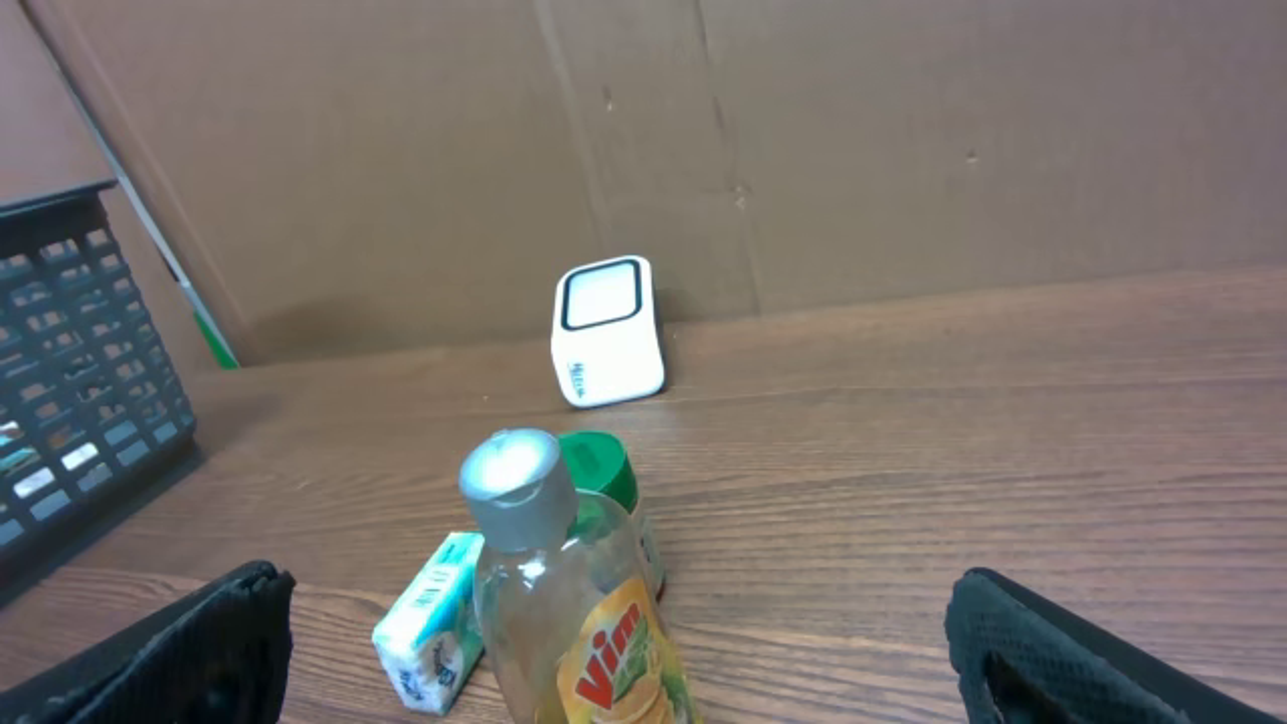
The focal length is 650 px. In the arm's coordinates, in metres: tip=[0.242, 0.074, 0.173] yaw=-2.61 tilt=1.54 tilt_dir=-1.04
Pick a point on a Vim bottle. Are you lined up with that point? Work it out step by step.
Vim bottle: at (574, 586)
Going straight down, the gripper lands: below the picture
Offset right in the picture ≈ -0.035 m
Offset up in the picture ≈ 0.072 m
Picture right, in the arm's axes = (cos(yaw), sin(yaw)) = (cos(-2.61), sin(-2.61)) = (-0.862, -0.507)
Picture up, in the arm's axes = (-sin(yaw), cos(yaw)) = (0.507, -0.862)
Move = offset right · picture right + offset up · picture up = -0.035 · (-0.862, -0.507) + 0.072 · (0.507, -0.862) = (0.067, -0.044) m
Target = tip + move = (0.242, 0.074) + (0.067, -0.044) = (0.309, 0.030) m
Distance to move = √(0.067² + (-0.044)²) = 0.080 m
Lined up (within 0.02 m)? 0.080 ≥ 0.02, so no
